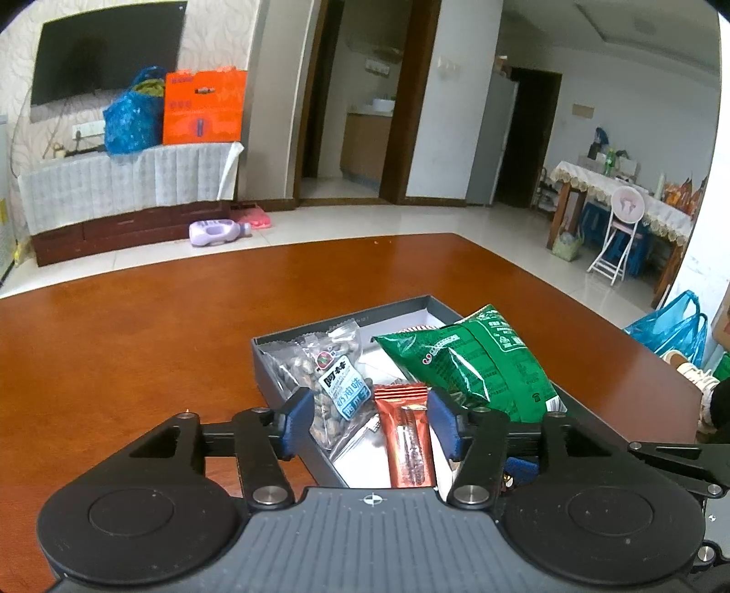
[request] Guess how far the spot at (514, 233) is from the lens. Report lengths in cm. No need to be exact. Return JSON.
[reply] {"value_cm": 270}
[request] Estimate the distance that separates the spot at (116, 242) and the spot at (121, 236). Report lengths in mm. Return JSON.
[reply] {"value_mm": 45}
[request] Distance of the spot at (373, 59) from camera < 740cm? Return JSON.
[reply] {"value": true}
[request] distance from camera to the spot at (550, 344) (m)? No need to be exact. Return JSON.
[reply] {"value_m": 0.36}
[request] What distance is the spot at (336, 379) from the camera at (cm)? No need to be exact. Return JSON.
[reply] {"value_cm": 23}
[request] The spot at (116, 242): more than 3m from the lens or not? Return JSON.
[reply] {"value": false}
